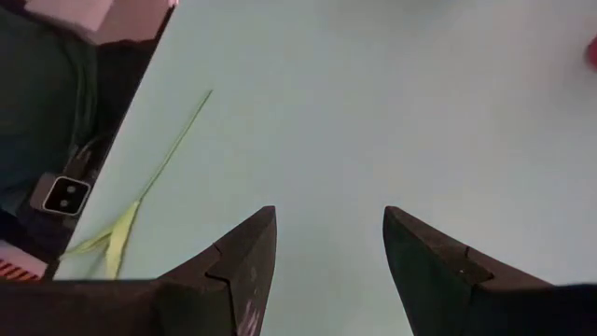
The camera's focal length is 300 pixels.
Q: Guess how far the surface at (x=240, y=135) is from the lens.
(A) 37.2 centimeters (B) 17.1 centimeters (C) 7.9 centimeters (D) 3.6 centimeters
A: A
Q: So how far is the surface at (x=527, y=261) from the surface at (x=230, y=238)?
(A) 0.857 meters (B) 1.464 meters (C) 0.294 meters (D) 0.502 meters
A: C
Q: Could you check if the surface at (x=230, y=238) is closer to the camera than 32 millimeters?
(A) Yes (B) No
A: B
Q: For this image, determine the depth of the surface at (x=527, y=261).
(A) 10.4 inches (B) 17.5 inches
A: A
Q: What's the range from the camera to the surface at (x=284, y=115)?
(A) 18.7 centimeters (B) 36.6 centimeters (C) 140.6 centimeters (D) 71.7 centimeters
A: B
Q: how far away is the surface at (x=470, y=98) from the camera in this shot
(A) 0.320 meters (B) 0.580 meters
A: A
